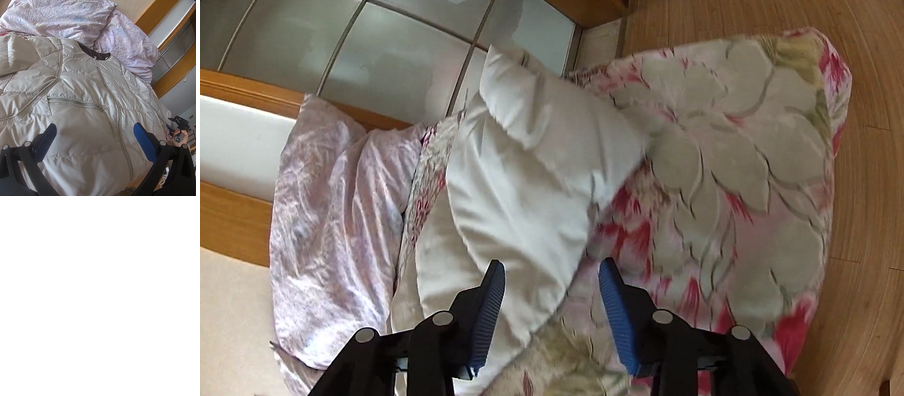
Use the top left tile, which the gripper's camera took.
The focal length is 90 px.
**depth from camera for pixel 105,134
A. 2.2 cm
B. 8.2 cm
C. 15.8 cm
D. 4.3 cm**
C.

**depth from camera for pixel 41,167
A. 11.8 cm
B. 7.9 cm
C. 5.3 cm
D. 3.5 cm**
B.

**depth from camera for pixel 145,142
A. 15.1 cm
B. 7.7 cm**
B.

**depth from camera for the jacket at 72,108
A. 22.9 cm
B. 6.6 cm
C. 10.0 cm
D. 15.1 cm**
D.

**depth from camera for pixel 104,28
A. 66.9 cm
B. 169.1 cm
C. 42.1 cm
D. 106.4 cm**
C.

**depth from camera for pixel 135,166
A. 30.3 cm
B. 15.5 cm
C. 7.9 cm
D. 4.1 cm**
B.

